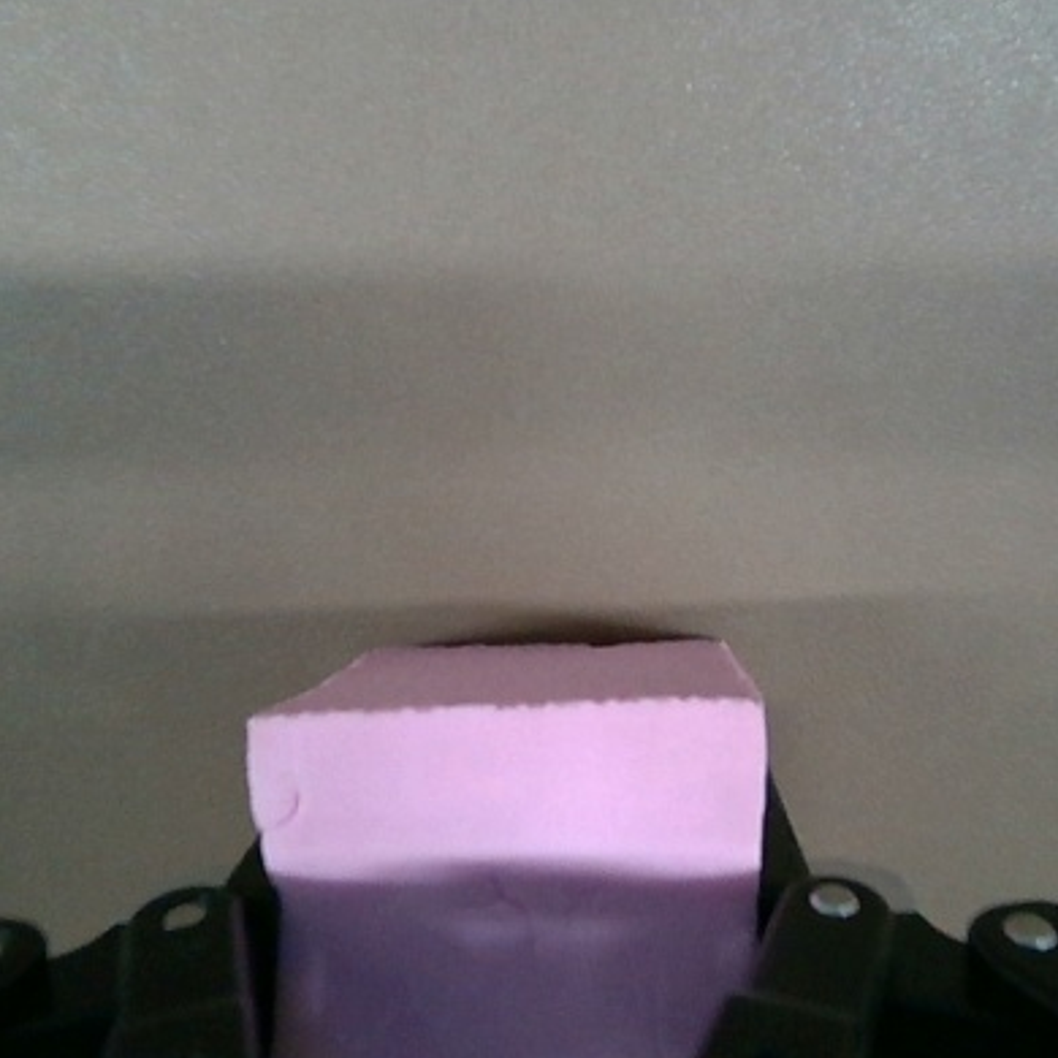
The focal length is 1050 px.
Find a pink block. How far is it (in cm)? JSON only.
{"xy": [508, 831], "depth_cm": 11.5}
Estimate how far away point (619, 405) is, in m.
0.165
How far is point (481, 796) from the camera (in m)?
0.115
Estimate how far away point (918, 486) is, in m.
0.169
